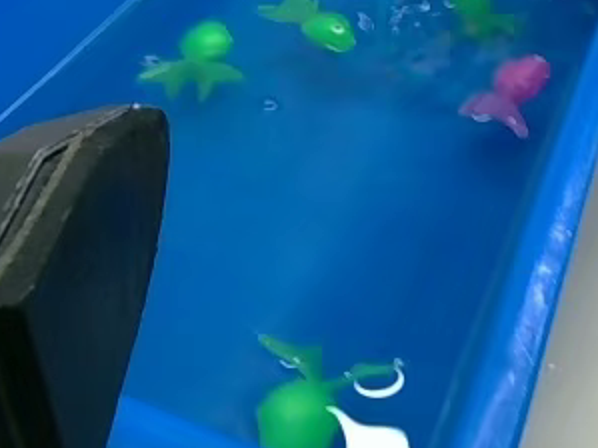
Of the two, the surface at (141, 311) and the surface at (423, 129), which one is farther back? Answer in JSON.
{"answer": "surface at (423, 129)"}

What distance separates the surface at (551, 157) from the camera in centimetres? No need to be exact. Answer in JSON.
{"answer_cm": 17}

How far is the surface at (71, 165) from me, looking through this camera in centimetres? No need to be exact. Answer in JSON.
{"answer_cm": 7}

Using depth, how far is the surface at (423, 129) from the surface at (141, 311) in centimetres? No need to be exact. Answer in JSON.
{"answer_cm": 19}

